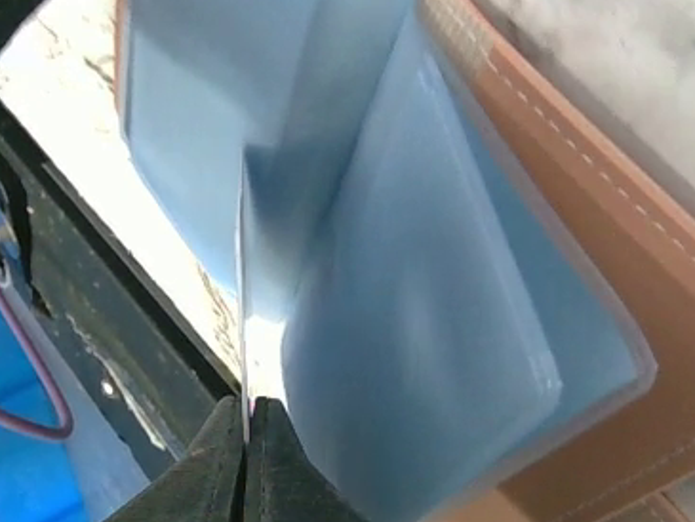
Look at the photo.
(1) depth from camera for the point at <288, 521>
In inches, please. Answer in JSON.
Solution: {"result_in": 3.2}
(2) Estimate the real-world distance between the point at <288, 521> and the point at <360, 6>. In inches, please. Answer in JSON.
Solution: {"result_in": 3.0}
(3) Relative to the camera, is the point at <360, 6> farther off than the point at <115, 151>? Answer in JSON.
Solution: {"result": false}
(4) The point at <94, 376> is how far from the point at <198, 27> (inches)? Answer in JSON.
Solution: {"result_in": 10.4}
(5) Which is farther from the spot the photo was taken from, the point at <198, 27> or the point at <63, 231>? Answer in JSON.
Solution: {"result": "point at <63, 231>"}
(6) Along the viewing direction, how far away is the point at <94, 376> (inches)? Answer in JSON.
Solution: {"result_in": 14.4}
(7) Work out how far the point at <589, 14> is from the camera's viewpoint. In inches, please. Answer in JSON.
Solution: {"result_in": 3.9}
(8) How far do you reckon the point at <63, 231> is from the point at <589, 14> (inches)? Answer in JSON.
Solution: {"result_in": 11.0}
